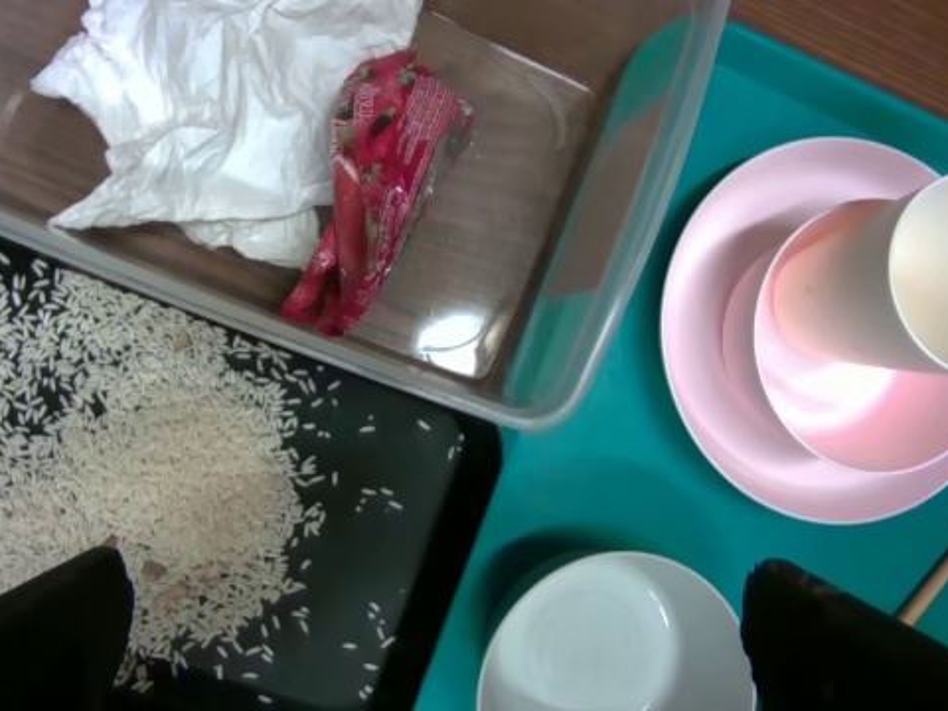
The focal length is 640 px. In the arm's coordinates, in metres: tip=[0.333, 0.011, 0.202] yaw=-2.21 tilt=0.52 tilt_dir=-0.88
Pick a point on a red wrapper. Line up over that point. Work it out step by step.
Red wrapper: at (382, 178)
Where the gripper would land: (376, 448)
Offset right in the image ~ -0.002 m
Offset up in the image ~ 0.110 m
Image right, in the arm's axes = (cos(yaw), sin(yaw)) = (cos(-2.21), sin(-2.21)) = (-0.597, -0.803)
Image up, in the arm's axes = (-sin(yaw), cos(yaw)) = (0.803, -0.597)
Move = offset right * image right + offset up * image up = -0.002 * (-0.597, -0.803) + 0.110 * (0.803, -0.597) = (0.090, -0.064) m
New position = tip + move = (0.333, 0.011) + (0.090, -0.064) = (0.423, -0.053) m
Distance to move = sqrt(0.090**2 + (-0.064)**2) = 0.110 m
Lined up before the move (within 0.02 m)? 0.110 >= 0.02, so no
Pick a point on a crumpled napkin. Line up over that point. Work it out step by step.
Crumpled napkin: at (232, 99)
Where the gripper would land: (376, 448)
Offset right in the image ~ -0.063 m
Offset up in the image ~ 0.145 m
Image right, in the arm's axes = (cos(yaw), sin(yaw)) = (cos(-2.21), sin(-2.21)) = (-0.597, -0.803)
Image up, in the arm's axes = (-sin(yaw), cos(yaw)) = (0.803, -0.597)
Move = offset right * image right + offset up * image up = -0.063 * (-0.597, -0.803) + 0.145 * (0.803, -0.597) = (0.154, -0.036) m
New position = tip + move = (0.333, 0.011) + (0.154, -0.036) = (0.487, -0.025) m
Distance to move = sqrt(0.154**2 + (-0.036)**2) = 0.158 m
Lined up before the move (within 0.02 m)? 0.158 >= 0.02, so no
